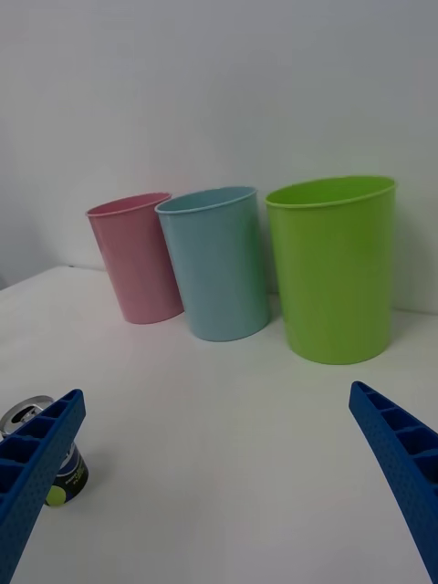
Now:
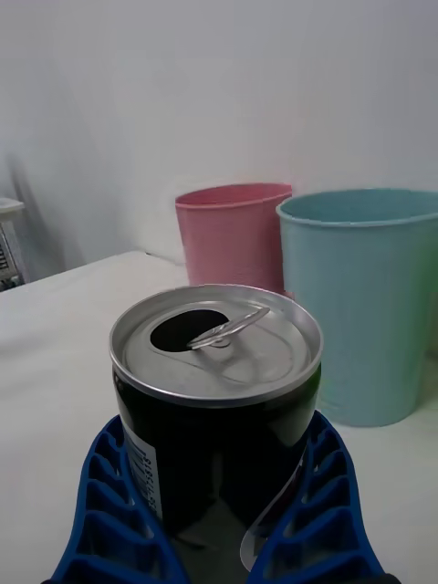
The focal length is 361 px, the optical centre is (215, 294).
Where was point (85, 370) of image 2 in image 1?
[35, 354]
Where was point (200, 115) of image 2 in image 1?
[97, 146]
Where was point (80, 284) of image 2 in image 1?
[14, 299]
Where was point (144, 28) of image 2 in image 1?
[40, 80]
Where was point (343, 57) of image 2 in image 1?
[188, 104]
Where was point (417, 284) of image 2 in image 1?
[243, 241]
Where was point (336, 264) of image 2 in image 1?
[192, 235]
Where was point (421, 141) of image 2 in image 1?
[243, 155]
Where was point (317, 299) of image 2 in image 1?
[187, 260]
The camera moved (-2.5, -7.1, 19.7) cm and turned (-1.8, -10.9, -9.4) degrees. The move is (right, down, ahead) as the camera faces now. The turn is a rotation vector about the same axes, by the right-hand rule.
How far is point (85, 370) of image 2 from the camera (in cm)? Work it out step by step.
In image 1: (35, 354)
Lens distortion: small
With the camera's turn undone = (35, 354) rotated by (1.8, 10.9, 9.4) degrees = (109, 316)
Shift in y = 316 - 370 = -54 px
Pixels from centre = 316 - 294 = 22 px
Depth = (focal length · move down - pixels from centre · move ahead) / shift = (361 · (-7.1) - 22 · 19.7) / (-54) = (-2563.1 - 433.4) / (-54) = -2996.5 / (-54) = 55.5 cm
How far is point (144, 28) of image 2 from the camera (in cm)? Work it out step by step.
In image 1: (40, 80)
Lens distortion: too large to triangulate
Estimated depth ≈ 69.0 cm
